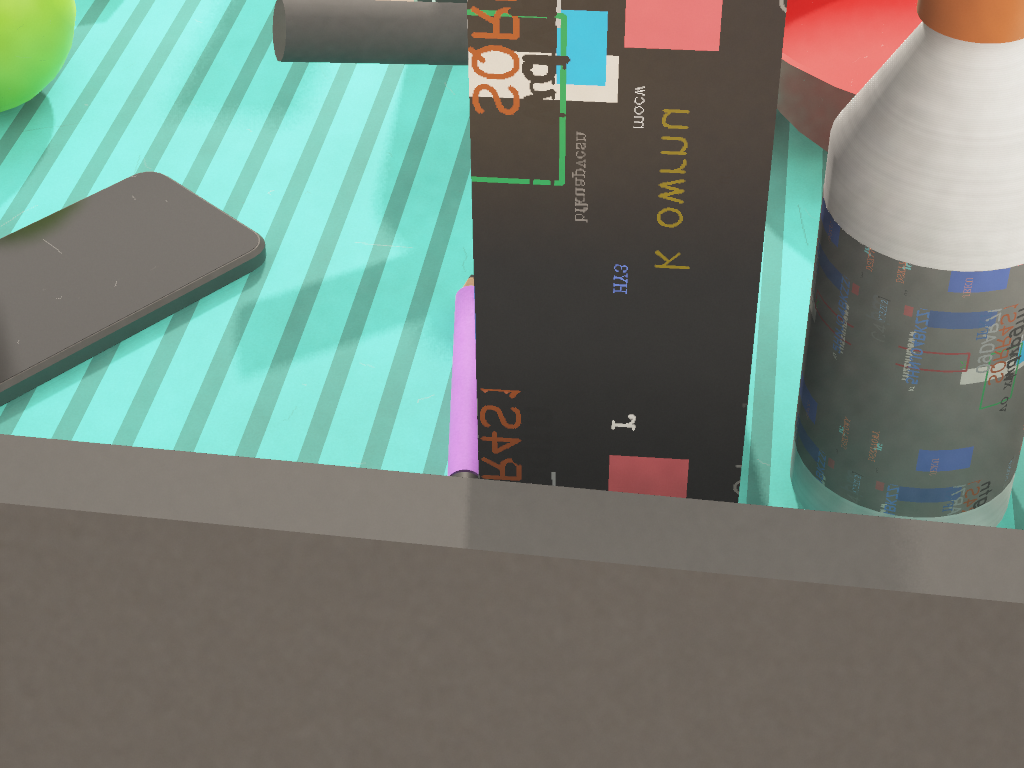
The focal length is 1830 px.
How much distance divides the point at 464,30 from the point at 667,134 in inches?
11.28

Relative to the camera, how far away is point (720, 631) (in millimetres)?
357

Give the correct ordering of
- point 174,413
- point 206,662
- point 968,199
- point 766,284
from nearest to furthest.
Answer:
point 206,662, point 968,199, point 174,413, point 766,284

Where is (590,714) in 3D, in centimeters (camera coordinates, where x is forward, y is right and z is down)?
(37.9, 1.6, 6.8)

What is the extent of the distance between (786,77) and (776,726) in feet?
1.116

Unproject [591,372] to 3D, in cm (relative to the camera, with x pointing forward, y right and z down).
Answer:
(40.2, 1.7, -0.3)

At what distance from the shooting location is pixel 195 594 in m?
0.373

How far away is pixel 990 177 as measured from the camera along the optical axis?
444 millimetres

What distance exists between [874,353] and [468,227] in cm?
20.5

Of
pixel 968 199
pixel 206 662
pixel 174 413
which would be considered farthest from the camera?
pixel 174 413

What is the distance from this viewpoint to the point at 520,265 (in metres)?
0.385

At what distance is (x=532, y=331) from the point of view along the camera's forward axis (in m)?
0.396

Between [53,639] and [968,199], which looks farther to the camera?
[968,199]

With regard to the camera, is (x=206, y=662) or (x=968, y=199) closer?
(x=206, y=662)

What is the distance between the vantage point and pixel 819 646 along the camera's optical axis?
0.356 m

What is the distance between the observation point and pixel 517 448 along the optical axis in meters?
0.418

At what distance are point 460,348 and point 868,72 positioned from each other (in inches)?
9.40

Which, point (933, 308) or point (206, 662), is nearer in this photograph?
point (206, 662)

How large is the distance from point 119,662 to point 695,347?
0.140 metres

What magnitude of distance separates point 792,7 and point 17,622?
48.1cm

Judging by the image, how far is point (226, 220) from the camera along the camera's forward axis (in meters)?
0.636

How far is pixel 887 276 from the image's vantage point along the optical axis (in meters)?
0.464

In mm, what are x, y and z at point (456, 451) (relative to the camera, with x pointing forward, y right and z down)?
(540, -16, 20)
